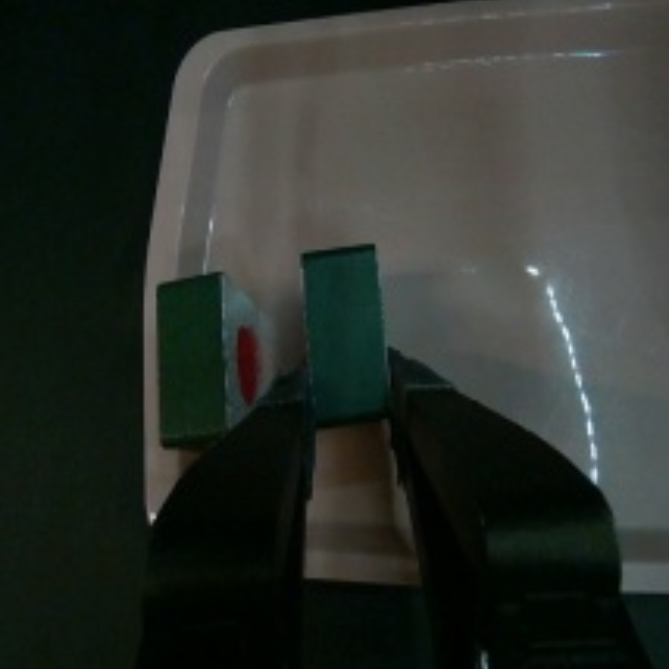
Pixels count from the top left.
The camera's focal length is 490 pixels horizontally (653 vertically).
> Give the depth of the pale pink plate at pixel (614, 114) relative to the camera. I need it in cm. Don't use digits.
Eighteen centimetres.
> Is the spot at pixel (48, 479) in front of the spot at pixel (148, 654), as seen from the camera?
Nope.
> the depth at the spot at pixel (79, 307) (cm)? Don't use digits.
Nineteen centimetres.
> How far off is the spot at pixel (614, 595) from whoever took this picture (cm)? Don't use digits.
Seven centimetres.
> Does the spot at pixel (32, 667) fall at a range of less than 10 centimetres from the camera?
Nope.
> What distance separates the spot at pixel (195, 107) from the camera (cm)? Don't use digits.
Nineteen centimetres.
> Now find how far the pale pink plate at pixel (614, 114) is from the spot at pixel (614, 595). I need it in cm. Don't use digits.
Sixteen centimetres.
